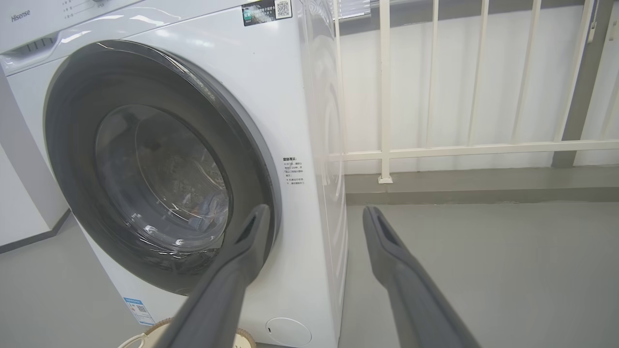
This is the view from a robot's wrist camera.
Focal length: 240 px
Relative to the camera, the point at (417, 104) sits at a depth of 1180 millimetres.
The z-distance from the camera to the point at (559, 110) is 1031 millimetres.
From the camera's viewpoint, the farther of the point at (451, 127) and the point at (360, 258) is the point at (451, 127).
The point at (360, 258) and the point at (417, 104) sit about 835 millimetres from each other.
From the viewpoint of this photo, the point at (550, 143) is 1058 millimetres away.
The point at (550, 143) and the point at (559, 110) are 154 millimetres apart.
